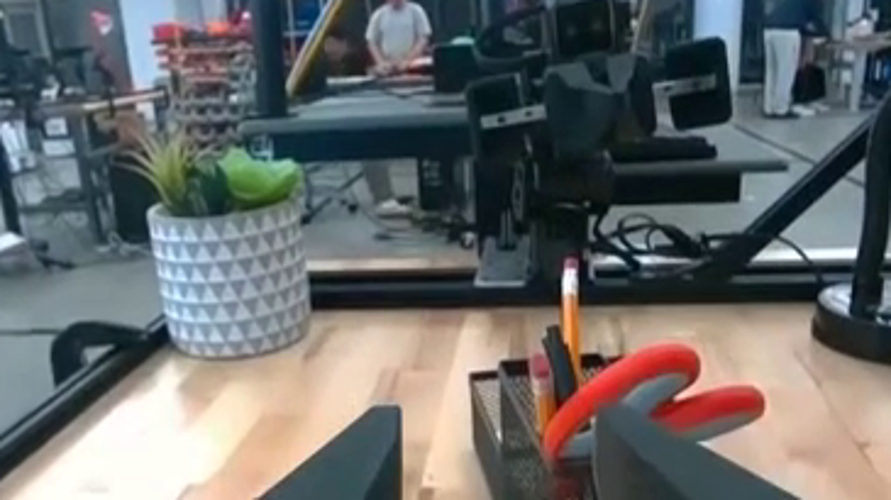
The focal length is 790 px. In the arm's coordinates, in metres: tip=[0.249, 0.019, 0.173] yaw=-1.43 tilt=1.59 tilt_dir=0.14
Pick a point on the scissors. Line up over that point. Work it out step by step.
Scissors: pixel (648, 379)
Where the gripper would land: below the image
Error right in the image ≈ 0.061 m
Error up in the image ≈ 0.156 m
Image right, in the arm's axes = (cos(yaw), sin(yaw)) = (cos(-1.43), sin(-1.43)) = (0.140, -0.990)
Image up, in the arm's axes = (-sin(yaw), cos(yaw)) = (0.990, 0.140)
Move = error right × image right + error up × image up = 0.061 × (0.140, -0.990) + 0.156 × (0.990, 0.140) = (0.163, -0.039) m
Goal = tip + move = (0.249, 0.019) + (0.163, -0.039) = (0.412, -0.020) m
Length of the move = √(0.163² + (-0.039)²) = 0.168 m
Lined up to begin with (within 0.02 m)? 0.168 ≥ 0.02, so no
